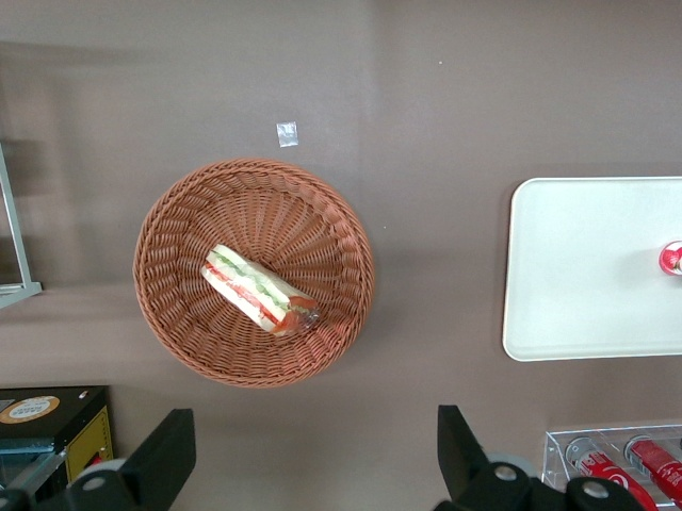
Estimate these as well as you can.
**Question:** Measure how far the surface at (450, 461) and the basket located at (171, 309) are from each other. Use a full sentence.
**Answer:** The vector from the surface at (450, 461) to the basket located at (171, 309) has a length of 48.8 cm.

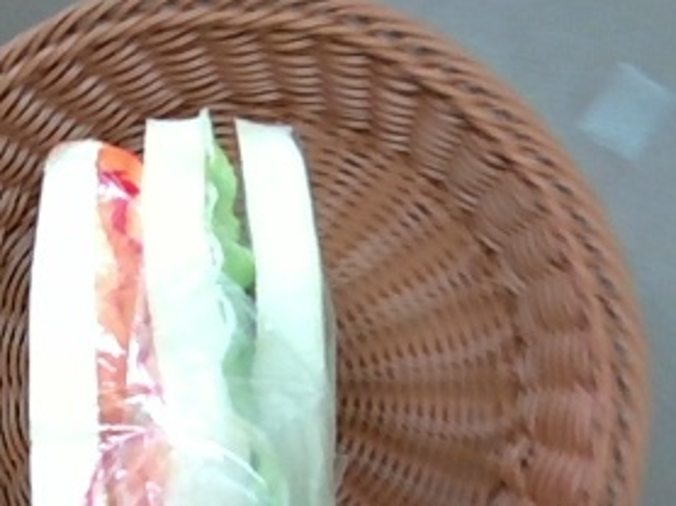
**Question:** Measure how far the reddish-brown wicker basket located at (482, 329) and the surface at (37, 475) are from each other. Use a full sentence.
**Answer:** The vector from the reddish-brown wicker basket located at (482, 329) to the surface at (37, 475) has a length of 25.5 cm.

